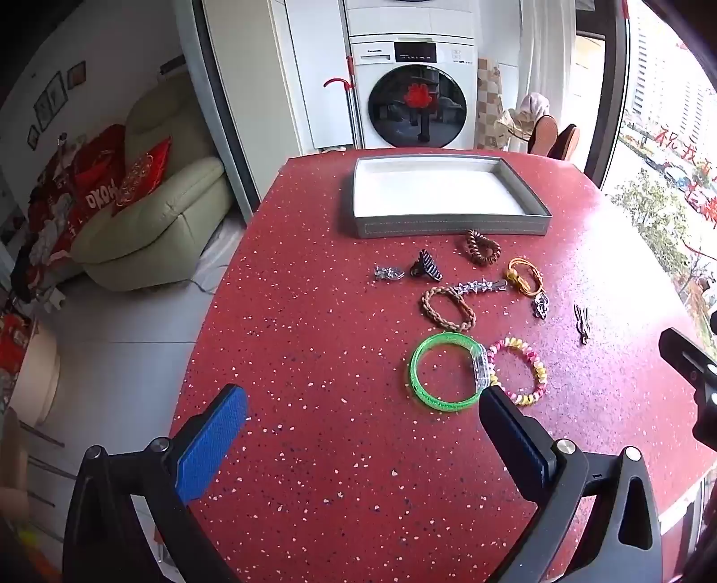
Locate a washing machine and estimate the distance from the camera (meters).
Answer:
(415,90), 0.993 meters

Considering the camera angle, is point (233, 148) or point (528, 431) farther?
point (233, 148)

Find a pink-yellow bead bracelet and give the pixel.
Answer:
(533, 363)

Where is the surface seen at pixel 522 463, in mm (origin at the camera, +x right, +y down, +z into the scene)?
(52, 51, 68)

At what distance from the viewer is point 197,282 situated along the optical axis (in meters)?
1.182

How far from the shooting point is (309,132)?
1.188m

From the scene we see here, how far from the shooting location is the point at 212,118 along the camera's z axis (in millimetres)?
840

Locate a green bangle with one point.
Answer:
(442,378)

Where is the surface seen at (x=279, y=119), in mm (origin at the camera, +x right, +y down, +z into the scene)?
(-331, -754, 896)

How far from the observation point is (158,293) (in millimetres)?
1171

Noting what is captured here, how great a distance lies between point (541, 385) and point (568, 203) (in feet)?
1.298

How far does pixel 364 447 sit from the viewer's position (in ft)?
0.683

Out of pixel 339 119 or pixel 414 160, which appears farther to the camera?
pixel 339 119

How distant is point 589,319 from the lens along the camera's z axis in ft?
0.812

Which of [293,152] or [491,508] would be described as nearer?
[491,508]

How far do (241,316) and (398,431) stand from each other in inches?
8.71

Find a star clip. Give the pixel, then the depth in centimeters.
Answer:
(480, 286), 28.5 centimeters

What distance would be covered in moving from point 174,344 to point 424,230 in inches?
43.82

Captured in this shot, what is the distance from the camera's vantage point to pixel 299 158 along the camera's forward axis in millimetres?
589

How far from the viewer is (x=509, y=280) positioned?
29.6cm

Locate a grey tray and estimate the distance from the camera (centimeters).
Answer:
[453,225], 33.9 centimeters

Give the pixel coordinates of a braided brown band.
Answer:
[448, 307]

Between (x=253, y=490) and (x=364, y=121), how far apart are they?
4.735 ft
